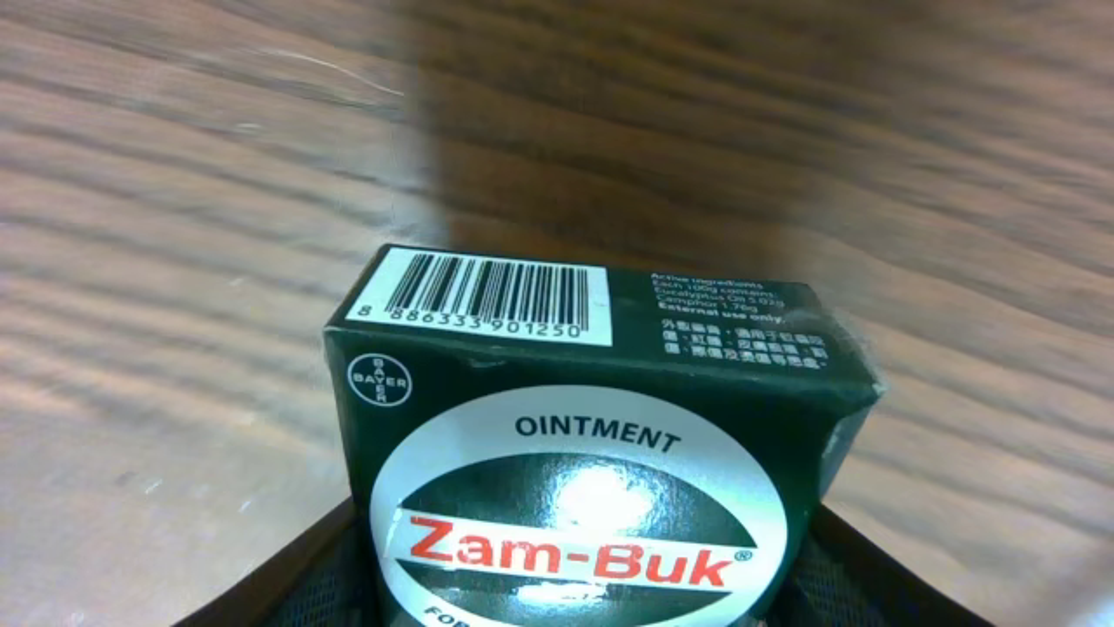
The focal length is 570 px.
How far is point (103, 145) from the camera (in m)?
0.103
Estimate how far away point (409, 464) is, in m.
0.067
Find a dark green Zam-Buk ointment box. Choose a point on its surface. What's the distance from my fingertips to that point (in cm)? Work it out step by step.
Where the fingertips would meet: pixel (555, 515), depth ≈ 9.5 cm
Dark green Zam-Buk ointment box: pixel (601, 415), depth ≈ 6.2 cm
Ahead = object depth − fingertip depth = 6.2 − 9.5 = -3.3 cm
Right of the fingertips ≈ 0.5 cm
Down from the fingertips ≈ -2.3 cm
Distance = √(ahead² + right² + down²) = √((-3.3)² + 0.5² + (-2.3)²) = 4.1 cm
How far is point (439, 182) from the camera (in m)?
0.103
